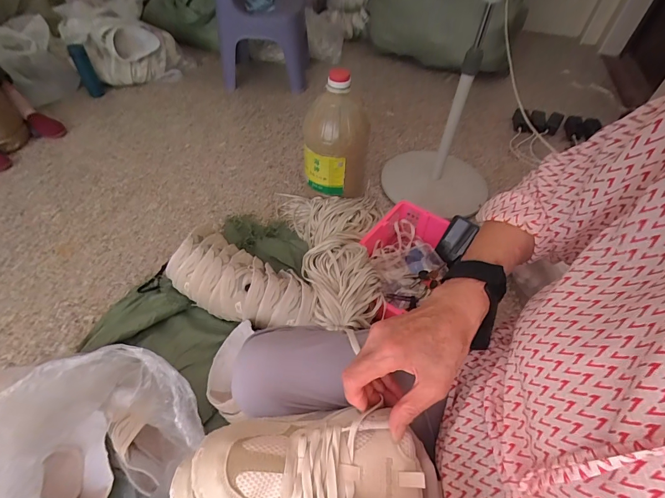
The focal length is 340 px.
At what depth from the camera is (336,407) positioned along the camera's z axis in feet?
1.207

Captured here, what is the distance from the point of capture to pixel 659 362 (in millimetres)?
189

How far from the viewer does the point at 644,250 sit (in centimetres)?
24.4

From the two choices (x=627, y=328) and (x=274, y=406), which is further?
(x=274, y=406)

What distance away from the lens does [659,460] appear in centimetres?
18.3

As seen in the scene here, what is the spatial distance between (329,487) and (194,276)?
25.45 inches

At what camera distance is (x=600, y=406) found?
8.67 inches

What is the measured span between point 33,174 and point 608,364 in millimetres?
1526

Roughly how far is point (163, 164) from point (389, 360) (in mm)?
1215

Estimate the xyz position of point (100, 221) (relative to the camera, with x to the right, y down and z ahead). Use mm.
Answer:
(-711, -84, 1053)

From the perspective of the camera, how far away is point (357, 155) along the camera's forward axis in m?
1.142

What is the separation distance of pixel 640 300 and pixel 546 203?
0.574 ft

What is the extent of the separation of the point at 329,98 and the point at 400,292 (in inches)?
23.72

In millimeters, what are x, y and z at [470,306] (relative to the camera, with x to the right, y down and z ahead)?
(134, 56, 335)

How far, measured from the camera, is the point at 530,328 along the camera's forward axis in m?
0.290

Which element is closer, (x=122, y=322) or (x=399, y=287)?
(x=122, y=322)

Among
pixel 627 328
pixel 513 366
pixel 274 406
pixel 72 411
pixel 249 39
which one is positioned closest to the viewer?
pixel 627 328

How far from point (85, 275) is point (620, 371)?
3.698 feet

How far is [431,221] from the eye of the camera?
109.2 centimetres

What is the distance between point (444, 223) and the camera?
1.090 metres

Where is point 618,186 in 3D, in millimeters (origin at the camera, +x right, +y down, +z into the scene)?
(240, -53, 289)

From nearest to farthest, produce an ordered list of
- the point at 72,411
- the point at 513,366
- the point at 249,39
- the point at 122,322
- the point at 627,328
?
the point at 627,328
the point at 513,366
the point at 72,411
the point at 122,322
the point at 249,39

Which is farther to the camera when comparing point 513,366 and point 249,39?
point 249,39
